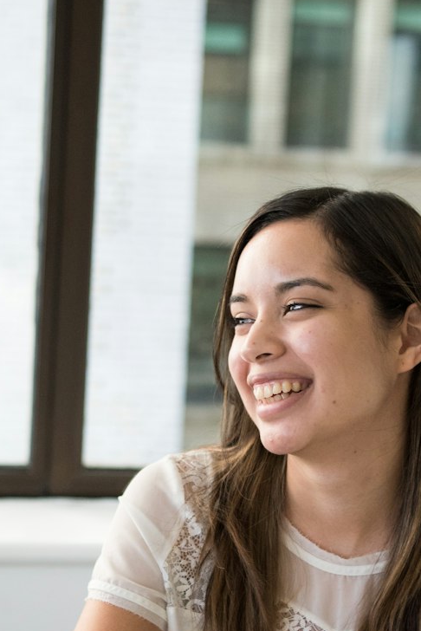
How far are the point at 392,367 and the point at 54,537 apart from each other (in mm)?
1101

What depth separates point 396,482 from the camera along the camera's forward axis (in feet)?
5.14

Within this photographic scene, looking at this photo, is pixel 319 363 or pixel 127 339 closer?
pixel 319 363

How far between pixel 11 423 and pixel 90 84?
0.76 metres

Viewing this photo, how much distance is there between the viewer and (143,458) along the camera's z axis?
2.86m

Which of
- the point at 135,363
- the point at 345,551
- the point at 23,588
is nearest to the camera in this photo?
the point at 345,551

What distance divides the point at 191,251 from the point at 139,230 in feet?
0.42

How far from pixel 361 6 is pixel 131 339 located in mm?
934

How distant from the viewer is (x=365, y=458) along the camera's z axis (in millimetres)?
1546

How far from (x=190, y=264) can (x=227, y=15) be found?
0.56 m

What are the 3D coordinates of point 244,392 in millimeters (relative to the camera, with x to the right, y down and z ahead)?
(44, 98, 1580)

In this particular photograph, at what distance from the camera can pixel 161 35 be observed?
282 cm

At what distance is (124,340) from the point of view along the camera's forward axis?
2843mm

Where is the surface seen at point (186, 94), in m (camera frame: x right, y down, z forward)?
(-0.05, -0.49, 2.85)

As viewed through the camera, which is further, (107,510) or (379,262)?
(107,510)

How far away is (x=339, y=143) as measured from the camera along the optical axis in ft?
9.66

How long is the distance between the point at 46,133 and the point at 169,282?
0.43 metres

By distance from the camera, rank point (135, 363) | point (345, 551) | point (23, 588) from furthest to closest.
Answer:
point (135, 363), point (23, 588), point (345, 551)

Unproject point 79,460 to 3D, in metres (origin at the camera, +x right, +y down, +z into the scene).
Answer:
(-0.29, 0.33, 2.78)

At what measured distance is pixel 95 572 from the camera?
4.89ft

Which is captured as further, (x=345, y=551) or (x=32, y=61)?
(x=32, y=61)

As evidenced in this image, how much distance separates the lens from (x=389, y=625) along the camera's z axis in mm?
1395

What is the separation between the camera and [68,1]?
8.98 ft
